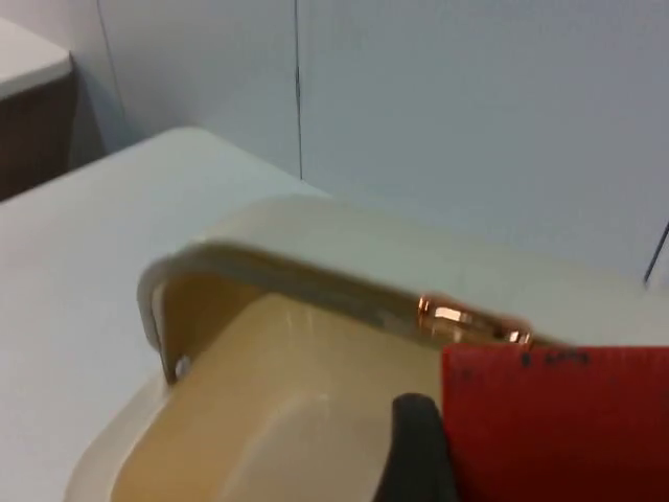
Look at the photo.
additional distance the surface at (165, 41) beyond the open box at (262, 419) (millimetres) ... 328
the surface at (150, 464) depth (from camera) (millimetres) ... 415
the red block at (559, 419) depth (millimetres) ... 100
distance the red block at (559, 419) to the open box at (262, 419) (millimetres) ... 421
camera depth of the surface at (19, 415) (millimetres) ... 498
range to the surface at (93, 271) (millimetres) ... 636
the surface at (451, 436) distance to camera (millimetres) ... 102
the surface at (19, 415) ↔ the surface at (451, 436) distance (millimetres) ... 483
